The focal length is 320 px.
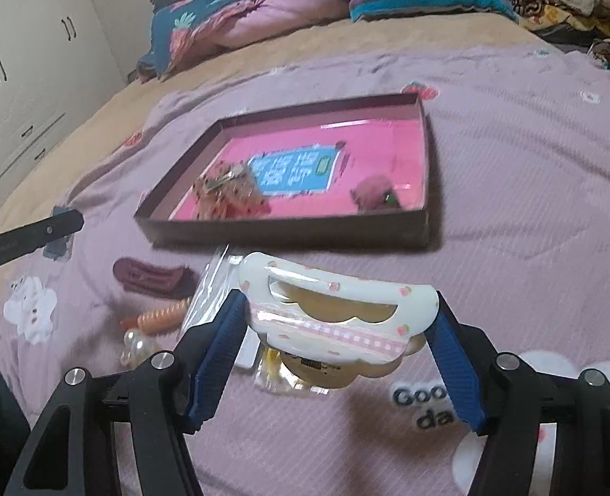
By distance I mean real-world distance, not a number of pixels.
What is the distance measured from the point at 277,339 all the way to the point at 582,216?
26.6cm

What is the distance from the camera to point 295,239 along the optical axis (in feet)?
0.878

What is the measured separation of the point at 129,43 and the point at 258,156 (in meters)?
2.789

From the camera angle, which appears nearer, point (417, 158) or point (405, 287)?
point (405, 287)

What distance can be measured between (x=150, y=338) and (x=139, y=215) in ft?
0.541

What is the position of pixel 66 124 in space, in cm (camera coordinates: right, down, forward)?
(-190.0, -88.5, 187.8)

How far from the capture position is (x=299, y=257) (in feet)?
0.878

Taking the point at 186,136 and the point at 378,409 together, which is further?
the point at 186,136

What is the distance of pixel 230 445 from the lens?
181 millimetres

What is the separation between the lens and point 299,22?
1.091 metres

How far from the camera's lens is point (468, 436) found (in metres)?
0.145

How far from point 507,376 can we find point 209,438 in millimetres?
195

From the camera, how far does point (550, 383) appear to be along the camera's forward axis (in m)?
0.060

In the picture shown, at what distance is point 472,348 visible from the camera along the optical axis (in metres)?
0.075

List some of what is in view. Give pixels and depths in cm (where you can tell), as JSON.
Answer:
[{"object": "shallow brown tray", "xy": [285, 226], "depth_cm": 25.9}, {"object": "dark red hair clip", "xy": [151, 277], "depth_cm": 29.4}, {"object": "orange spiral hair tie", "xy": [161, 317]}]

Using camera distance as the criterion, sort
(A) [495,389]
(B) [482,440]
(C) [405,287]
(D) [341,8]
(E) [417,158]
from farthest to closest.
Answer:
(D) [341,8]
(E) [417,158]
(B) [482,440]
(C) [405,287]
(A) [495,389]

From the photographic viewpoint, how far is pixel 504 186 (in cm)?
24.8

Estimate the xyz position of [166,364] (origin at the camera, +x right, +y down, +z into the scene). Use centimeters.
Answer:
(-3.5, 3.0, 7.3)
